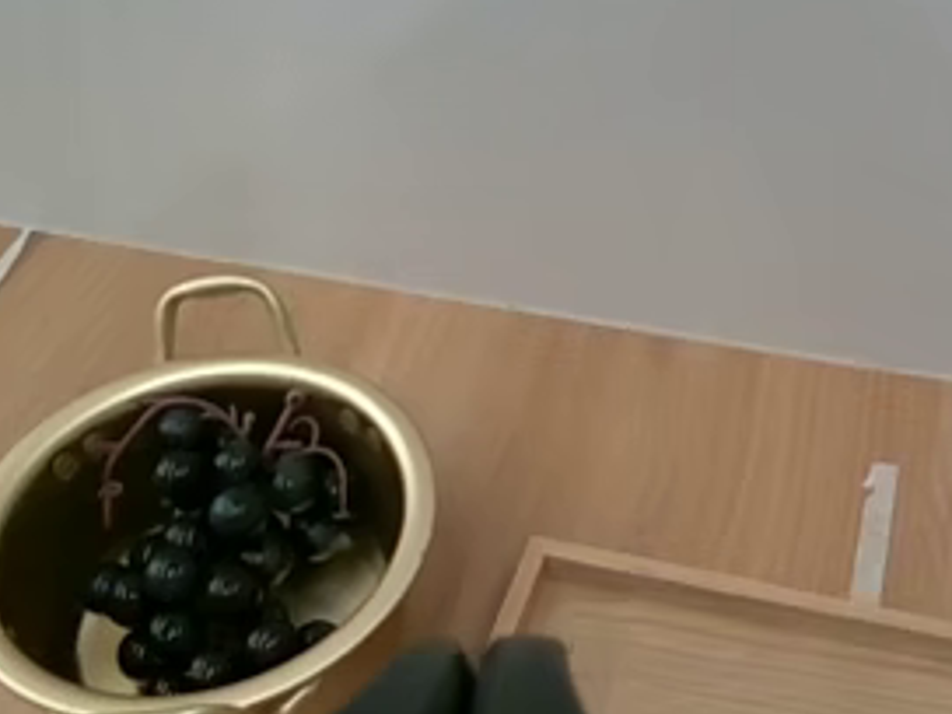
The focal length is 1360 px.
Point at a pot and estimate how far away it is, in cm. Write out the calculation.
Location: (40, 526)
Opposite edges: (43, 710), (367, 386)
Size in the image = √((367 − 43)² + (710 − 386)²) = 458 px
Actual size ≈ 16.2 cm
Distance from the camera = focal length × actual size / size in the image = 1360 × 16.2 / 458 = 48.1 cm
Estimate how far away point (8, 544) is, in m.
0.480
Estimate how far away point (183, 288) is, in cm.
65.8
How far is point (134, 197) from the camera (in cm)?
67.7
